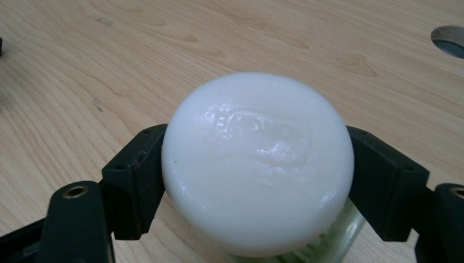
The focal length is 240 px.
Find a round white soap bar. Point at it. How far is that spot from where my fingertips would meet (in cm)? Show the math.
Where the fingertips would meet: pixel (250, 145), depth ≈ 11.2 cm
Round white soap bar: pixel (258, 161), depth ≈ 7.2 cm
Forward = object depth - fingertip depth = 7.2 - 11.2 = -4.0 cm
Right of the fingertips ≈ -0.1 cm
Down from the fingertips ≈ 0.3 cm
Distance = √(forward² + right² + down²) = √((-4.0)² + (-0.1)² + 0.3²) = 4.0 cm
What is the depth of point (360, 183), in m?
0.082
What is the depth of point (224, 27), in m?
0.257
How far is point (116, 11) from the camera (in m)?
0.285
